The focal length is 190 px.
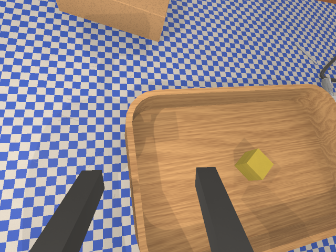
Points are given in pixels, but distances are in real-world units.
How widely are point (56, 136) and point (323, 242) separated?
336mm

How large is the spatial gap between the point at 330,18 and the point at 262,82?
256mm

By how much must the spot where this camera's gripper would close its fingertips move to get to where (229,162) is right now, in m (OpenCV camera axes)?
(0.087, 0.008, 0.101)

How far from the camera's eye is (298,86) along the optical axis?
0.25m

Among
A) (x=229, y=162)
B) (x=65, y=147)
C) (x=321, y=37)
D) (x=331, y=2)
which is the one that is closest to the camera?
(x=65, y=147)

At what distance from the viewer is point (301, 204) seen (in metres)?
0.24

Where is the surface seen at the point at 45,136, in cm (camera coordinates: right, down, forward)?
(-12.7, 1.1, 19.8)

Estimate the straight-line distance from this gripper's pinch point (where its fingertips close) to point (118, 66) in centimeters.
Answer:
16.3

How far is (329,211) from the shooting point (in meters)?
0.25

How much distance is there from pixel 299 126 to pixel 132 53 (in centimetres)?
25.8

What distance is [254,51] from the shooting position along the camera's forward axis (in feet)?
1.01

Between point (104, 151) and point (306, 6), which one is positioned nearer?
point (104, 151)

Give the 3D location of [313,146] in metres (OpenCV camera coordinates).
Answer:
(0.207, 0.029, 0.273)

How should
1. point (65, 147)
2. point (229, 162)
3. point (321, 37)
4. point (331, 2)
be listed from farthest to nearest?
1. point (331, 2)
2. point (321, 37)
3. point (229, 162)
4. point (65, 147)

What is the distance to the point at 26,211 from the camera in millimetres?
176

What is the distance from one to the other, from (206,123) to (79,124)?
150mm

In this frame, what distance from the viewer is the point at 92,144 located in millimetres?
207

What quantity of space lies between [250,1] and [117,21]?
249 mm

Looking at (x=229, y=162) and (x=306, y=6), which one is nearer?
(x=229, y=162)

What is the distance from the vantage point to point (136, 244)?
18.8cm

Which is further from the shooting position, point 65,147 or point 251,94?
point 251,94

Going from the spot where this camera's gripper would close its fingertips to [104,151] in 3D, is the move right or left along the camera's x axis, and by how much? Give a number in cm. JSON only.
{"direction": "left", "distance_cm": 5.6}

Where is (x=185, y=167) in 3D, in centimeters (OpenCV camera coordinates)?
(2.0, 4.7, 22.0)

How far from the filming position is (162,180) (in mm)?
210

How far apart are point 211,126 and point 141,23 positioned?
0.16 m

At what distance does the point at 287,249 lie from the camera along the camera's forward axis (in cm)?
18.0
